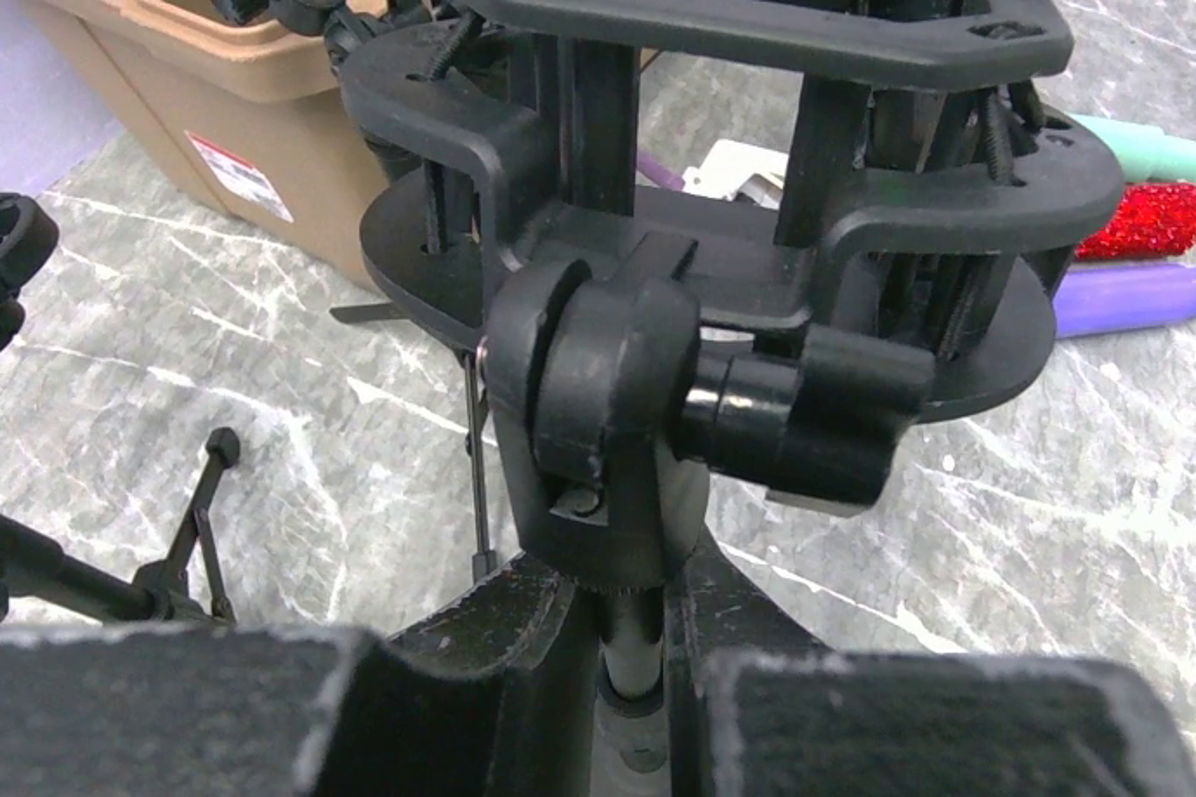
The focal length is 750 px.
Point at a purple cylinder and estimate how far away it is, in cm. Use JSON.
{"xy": [1144, 294], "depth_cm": 37.7}
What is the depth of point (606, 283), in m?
0.068
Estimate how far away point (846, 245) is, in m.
0.078
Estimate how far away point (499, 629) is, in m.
0.081
